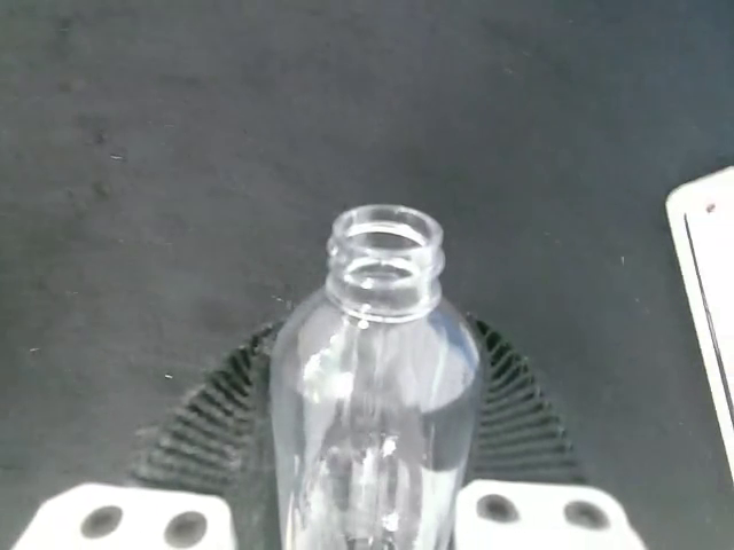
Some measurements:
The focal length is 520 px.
<question>How far away does point (118, 423) sit from the point where this was shot? Report lengths in centimetres. Answer in a sentence.</question>
<answer>By my estimate, point (118, 423) is 19.4 cm from the camera.</answer>
<question>Does point (115, 48) fall at a range of less than 24 cm from the camera?</question>
<answer>Yes.</answer>
<question>Taking depth into account, what's the distance between the black counter located at (139, 139) and point (487, 300)? Report lengths in centimetres. Reply in plain English.</question>
<answer>Straight-line distance, the black counter located at (139, 139) to point (487, 300): 13.9 cm.</answer>
